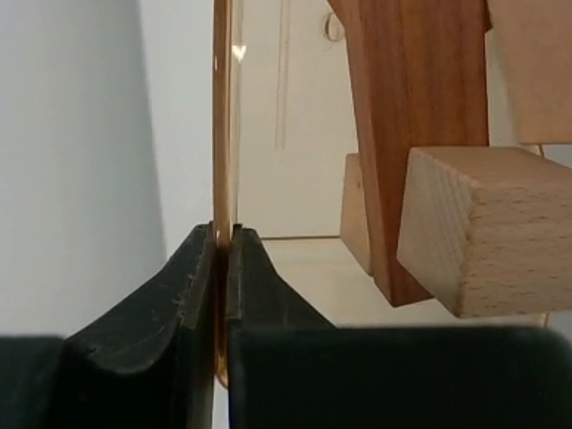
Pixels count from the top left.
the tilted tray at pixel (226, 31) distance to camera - 15.9cm.
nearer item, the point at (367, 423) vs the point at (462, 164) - The point at (367, 423).
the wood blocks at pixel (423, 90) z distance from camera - 11.8cm.
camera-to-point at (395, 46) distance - 11.6cm.
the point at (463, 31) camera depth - 11.5cm.
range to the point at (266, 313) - 8.8cm.
